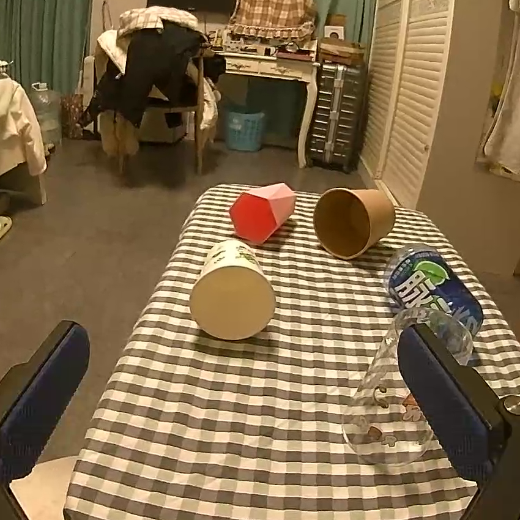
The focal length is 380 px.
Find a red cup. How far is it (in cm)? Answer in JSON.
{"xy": [262, 213], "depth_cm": 45.8}
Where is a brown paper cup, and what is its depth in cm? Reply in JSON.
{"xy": [352, 222], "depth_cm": 50.0}
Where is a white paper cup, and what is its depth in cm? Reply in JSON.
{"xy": [234, 298], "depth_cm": 29.9}
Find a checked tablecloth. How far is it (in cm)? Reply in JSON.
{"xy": [257, 412], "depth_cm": 24.4}
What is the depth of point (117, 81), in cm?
166.9
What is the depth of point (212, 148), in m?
2.632
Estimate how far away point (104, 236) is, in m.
1.434
